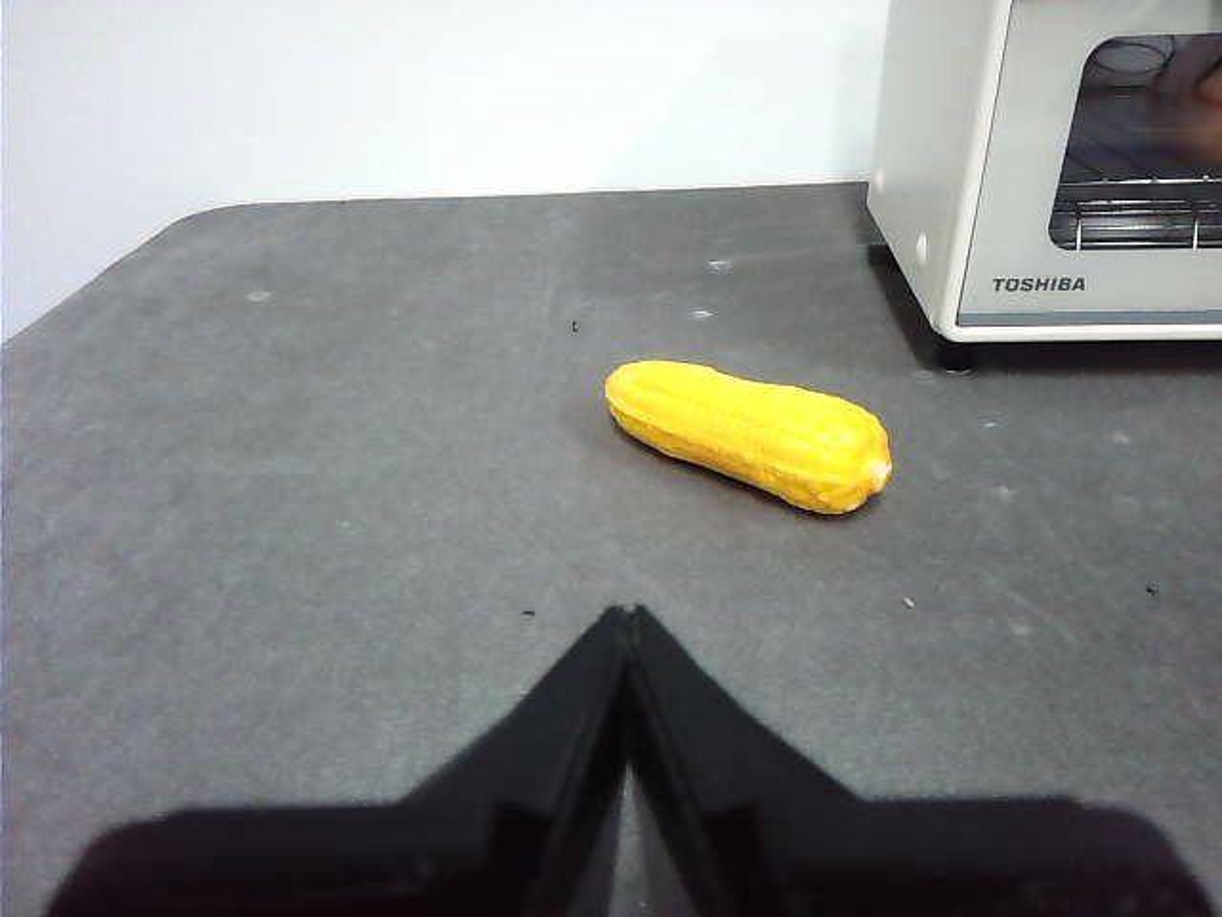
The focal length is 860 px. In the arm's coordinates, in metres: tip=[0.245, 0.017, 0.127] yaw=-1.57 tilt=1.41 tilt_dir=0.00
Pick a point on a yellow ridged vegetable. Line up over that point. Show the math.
Yellow ridged vegetable: at (745, 432)
Spot straight below the gripper: below the image
Error right in the image ≈ 0.046 m
Error up in the image ≈ 0.211 m
Image right, in the arm's axes = (cos(yaw), sin(yaw)) = (cos(-1.57), sin(-1.57)) = (0.001, -1.000)
Image up, in the arm's axes = (-sin(yaw), cos(yaw)) = (1.000, 0.001)
Move = error right · image right + error up · image up = 0.046 · (0.001, -1.000) + 0.211 · (1.000, 0.001) = (0.211, -0.046) m
Target = tip + move = (0.245, 0.017) + (0.211, -0.046) = (0.456, -0.029) m
Distance to move = √(0.211² + (-0.046)²) = 0.216 m
Already lined up (within 0.02 m)? 0.216 ≥ 0.02, so no
